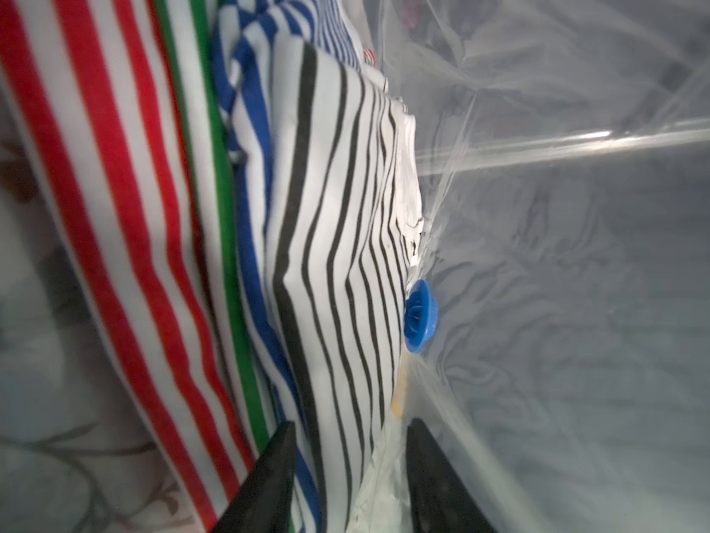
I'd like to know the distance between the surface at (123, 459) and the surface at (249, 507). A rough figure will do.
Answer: ~4 cm
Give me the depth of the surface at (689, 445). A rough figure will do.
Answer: ~46 cm
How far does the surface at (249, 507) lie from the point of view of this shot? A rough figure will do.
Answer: ~6 cm
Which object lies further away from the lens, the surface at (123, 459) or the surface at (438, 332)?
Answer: The surface at (438, 332)
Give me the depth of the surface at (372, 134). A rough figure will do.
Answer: ~13 cm
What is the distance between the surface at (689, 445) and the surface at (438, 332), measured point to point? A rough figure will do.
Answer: ~39 cm
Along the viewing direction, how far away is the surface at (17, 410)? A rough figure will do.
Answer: ~6 cm
